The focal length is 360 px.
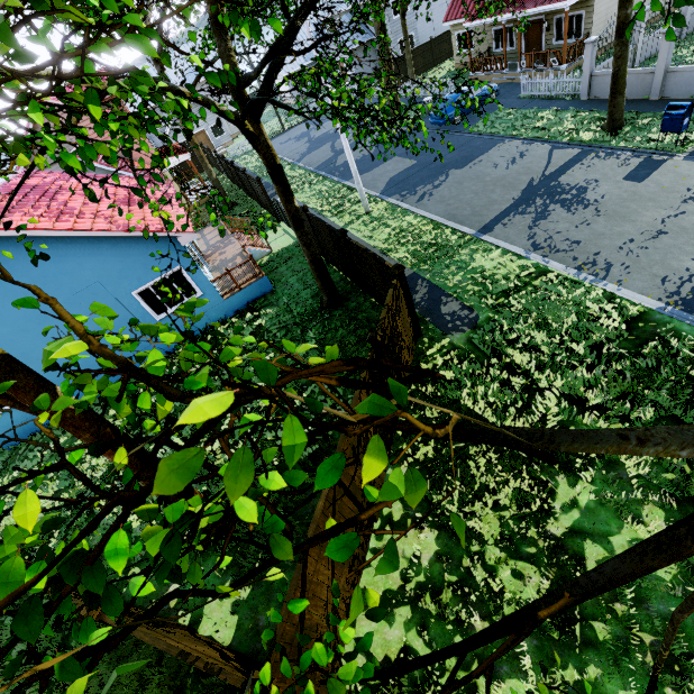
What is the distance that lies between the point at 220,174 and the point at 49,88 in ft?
118

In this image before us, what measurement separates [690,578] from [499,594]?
9.18ft

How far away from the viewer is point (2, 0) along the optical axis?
4.68 feet

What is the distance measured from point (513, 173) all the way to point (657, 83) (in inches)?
278

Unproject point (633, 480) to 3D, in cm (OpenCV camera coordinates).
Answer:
(518, 240, 643)

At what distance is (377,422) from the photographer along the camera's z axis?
3.49 feet

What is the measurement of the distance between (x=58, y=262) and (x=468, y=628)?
14.7 meters

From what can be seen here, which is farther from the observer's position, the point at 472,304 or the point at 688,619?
the point at 472,304

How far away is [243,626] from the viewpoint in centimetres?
710

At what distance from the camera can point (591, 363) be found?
847cm

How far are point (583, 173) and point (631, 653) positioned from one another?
49.7 ft

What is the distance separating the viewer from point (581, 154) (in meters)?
15.0

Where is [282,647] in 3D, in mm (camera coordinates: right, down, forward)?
(-434, 2026, 2429)

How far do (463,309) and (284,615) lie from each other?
29.7 ft

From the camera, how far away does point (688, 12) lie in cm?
1814

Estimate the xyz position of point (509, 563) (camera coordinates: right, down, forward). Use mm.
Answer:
(2844, 3782, 6262)

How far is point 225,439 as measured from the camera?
1.97 metres

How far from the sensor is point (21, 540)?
5.54 feet

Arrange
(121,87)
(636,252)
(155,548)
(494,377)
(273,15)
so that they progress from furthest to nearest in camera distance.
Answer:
1. (273,15)
2. (636,252)
3. (494,377)
4. (121,87)
5. (155,548)

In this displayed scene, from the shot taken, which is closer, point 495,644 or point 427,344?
point 495,644

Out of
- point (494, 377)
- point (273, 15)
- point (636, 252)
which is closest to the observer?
point (494, 377)

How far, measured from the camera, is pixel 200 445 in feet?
35.8
